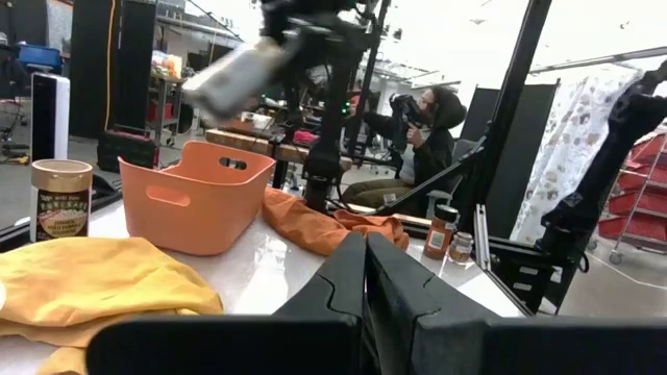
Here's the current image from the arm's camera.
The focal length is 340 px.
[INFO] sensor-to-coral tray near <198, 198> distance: 45cm.
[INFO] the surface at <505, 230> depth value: 314cm.
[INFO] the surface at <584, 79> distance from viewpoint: 261cm.
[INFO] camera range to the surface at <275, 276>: 49cm.
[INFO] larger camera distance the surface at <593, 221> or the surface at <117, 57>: The surface at <117, 57>.
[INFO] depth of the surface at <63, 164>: 42cm.
